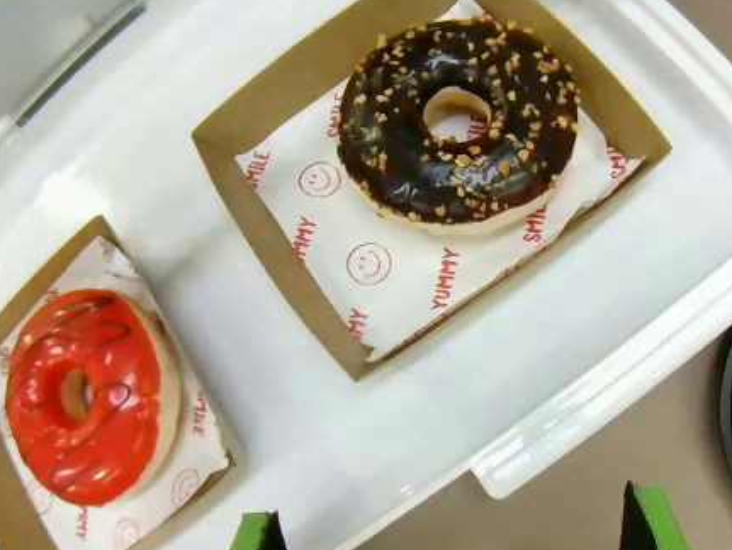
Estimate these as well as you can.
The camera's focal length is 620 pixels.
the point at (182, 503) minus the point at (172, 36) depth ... -0.068 m
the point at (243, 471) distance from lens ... 0.246 m
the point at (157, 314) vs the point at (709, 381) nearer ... the point at (709, 381)
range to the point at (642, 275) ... 0.220 m
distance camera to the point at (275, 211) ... 0.264 m
